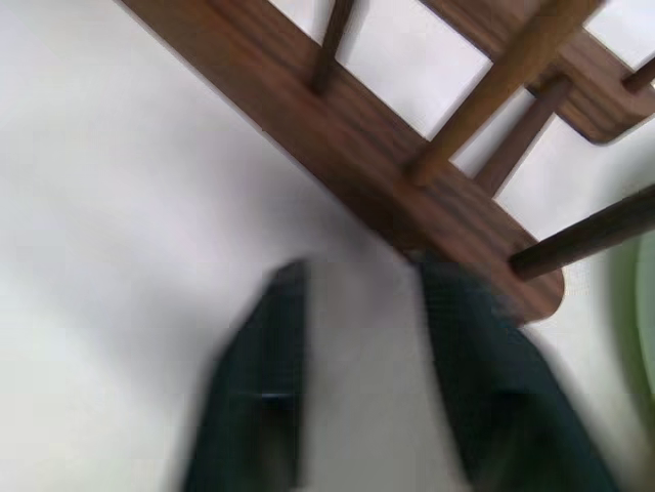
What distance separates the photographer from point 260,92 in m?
0.12

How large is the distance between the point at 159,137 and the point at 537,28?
0.319 feet

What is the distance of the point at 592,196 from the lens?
0.16 metres

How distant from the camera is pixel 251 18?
119mm

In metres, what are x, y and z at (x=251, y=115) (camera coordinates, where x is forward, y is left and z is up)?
(0.127, 0.022, 0.041)

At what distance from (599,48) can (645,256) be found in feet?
0.31

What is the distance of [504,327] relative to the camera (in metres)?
0.07

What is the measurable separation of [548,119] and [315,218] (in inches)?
4.25

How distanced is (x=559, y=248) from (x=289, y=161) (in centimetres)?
7.7

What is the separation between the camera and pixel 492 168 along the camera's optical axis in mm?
131

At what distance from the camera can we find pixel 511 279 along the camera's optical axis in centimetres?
10.7

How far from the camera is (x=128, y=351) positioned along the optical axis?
9.3 centimetres

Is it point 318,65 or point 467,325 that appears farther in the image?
point 318,65

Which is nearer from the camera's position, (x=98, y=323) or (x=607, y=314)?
(x=98, y=323)

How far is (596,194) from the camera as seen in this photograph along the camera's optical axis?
16.1 centimetres

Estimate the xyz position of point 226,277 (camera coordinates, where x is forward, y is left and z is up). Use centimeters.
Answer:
(10.4, 2.4, -0.8)

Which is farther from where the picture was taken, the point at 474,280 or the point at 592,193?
the point at 592,193

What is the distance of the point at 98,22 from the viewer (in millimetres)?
125

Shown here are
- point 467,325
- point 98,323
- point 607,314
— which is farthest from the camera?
point 607,314

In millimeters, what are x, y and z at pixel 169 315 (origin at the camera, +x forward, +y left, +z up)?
(97, 37, -17)

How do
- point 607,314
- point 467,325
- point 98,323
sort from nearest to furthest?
1. point 467,325
2. point 98,323
3. point 607,314

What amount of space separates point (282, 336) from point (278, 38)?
88 mm
